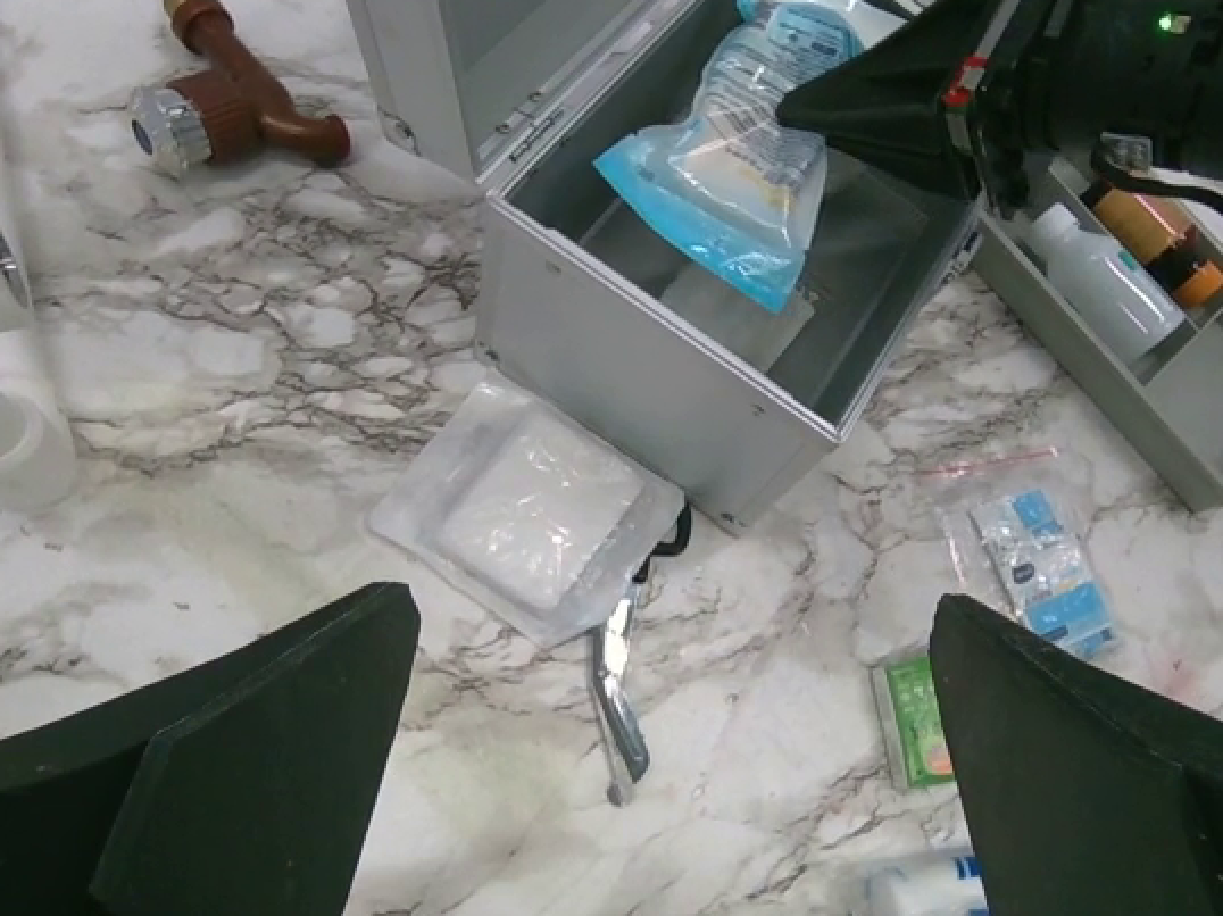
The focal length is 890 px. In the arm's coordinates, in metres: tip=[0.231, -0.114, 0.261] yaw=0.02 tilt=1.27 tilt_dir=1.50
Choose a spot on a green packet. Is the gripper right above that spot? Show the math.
Green packet: at (905, 696)
Spot straight below the gripper: (520, 760)
Error right in the picture ≈ 0.171 m
Error up in the picture ≈ 0.031 m
Picture right, in the arm's axes = (cos(yaw), sin(yaw)) = (cos(0.02), sin(0.02)) = (1.000, 0.020)
Picture up, in the arm's axes = (-sin(yaw), cos(yaw)) = (-0.020, 1.000)
Move = error right × picture right + error up × picture up = 0.171 × (1.000, 0.020) + 0.031 × (-0.020, 1.000) = (0.170, 0.034) m
New position = tip + move = (0.231, -0.114) + (0.170, 0.034) = (0.401, -0.080) m
Distance to move = √(0.170² + 0.034²) = 0.173 m
Lined up (within 0.02 m)? 0.173 ≥ 0.02, so no
